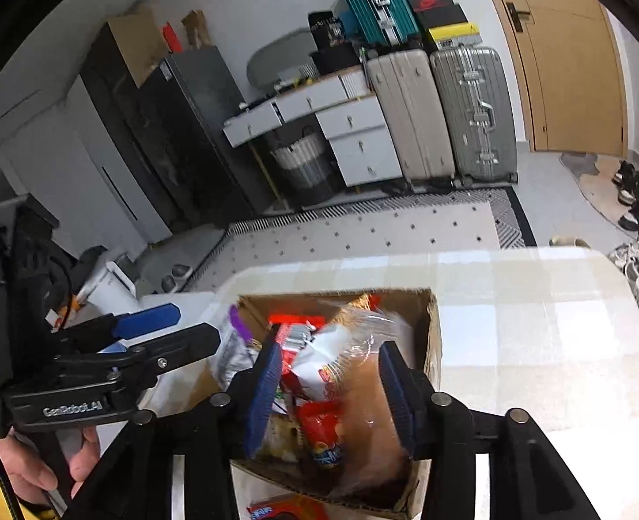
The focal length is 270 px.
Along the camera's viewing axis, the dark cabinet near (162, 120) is 1.7 m out.
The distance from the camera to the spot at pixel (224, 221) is 2.3 m.
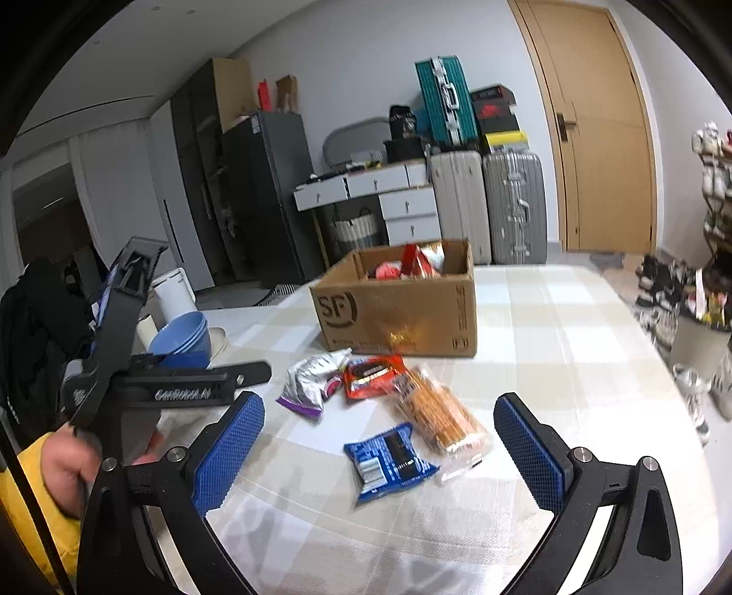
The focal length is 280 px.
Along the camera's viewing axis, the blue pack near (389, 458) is 0.2 m out.
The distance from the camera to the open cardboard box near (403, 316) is 0.3 m.
